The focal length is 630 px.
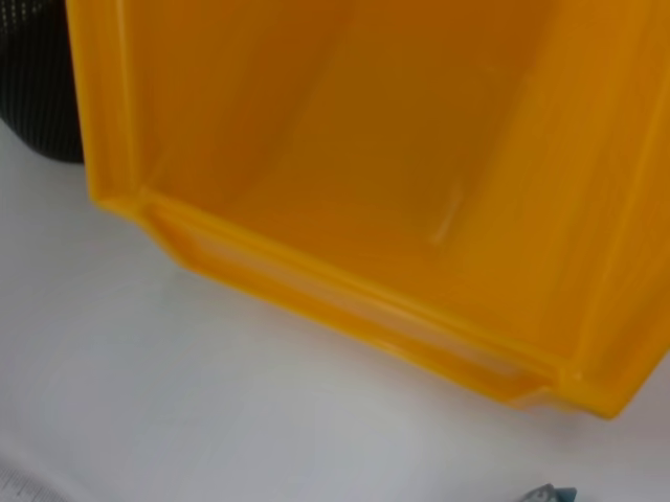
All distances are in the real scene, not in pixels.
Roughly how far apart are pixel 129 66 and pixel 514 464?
15.6 cm

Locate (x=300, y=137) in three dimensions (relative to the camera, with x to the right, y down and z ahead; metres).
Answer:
(-0.015, -0.043, 0.239)

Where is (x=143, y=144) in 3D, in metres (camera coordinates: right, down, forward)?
(-0.048, -0.026, 0.156)

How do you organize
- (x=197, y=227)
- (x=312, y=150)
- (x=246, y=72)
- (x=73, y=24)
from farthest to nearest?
(x=312, y=150), (x=246, y=72), (x=197, y=227), (x=73, y=24)

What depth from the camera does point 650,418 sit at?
0.201 m

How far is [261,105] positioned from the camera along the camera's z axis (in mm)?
211

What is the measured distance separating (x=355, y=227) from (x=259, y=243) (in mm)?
74

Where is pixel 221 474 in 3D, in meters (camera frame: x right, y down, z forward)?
(-0.037, 0.069, 0.199)

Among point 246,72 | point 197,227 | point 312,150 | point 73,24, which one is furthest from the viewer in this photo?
point 312,150

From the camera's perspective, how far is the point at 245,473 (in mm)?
199

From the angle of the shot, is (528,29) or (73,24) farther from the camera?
(528,29)

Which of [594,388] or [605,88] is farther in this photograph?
[605,88]

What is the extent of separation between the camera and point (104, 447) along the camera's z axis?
203 mm

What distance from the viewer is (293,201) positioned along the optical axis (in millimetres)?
230

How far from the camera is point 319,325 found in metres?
0.215

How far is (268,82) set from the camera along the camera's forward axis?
0.686ft

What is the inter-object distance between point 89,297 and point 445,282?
0.124 meters

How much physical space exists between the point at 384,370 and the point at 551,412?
0.176ft

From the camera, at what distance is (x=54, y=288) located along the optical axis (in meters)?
0.224

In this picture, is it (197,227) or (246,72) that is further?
(246,72)

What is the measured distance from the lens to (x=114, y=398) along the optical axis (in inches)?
8.20

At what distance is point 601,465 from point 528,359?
0.238 feet

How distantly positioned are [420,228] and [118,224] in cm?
11.0
